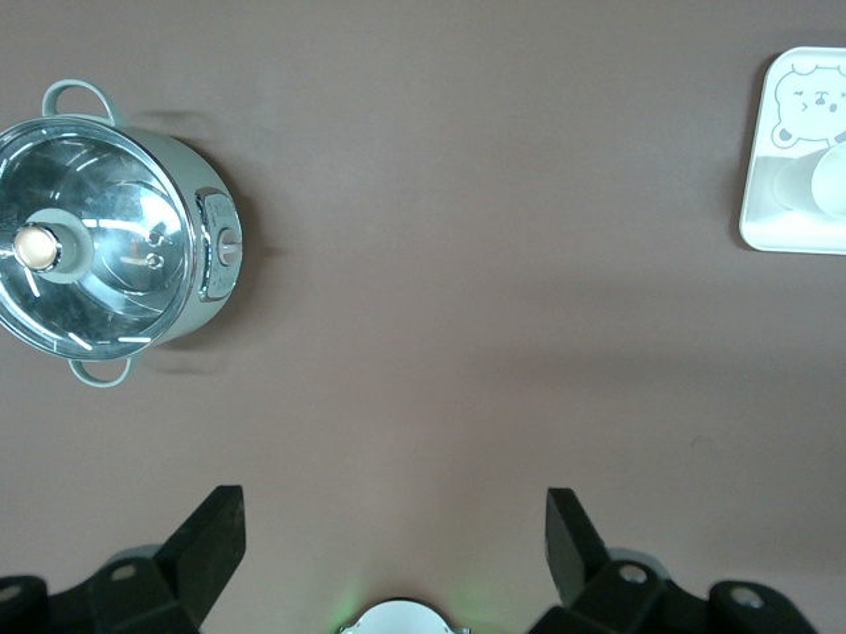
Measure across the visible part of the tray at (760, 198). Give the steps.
Actual size ~ 22.4 cm
Edges: (792, 49), (792, 252)
Apparent size = 252 - 49 = 203 px
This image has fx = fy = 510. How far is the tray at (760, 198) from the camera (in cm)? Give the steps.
Distance from the camera = focal length * actual size / apparent size = 510 * 22.4 / 203 = 56.3 cm
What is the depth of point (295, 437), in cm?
68.6
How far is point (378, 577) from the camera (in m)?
0.72
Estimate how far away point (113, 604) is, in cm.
9.4
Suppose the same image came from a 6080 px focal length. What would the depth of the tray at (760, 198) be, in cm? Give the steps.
Distance from the camera = focal length * actual size / apparent size = 6080 * 22.4 / 203 = 670.9 cm
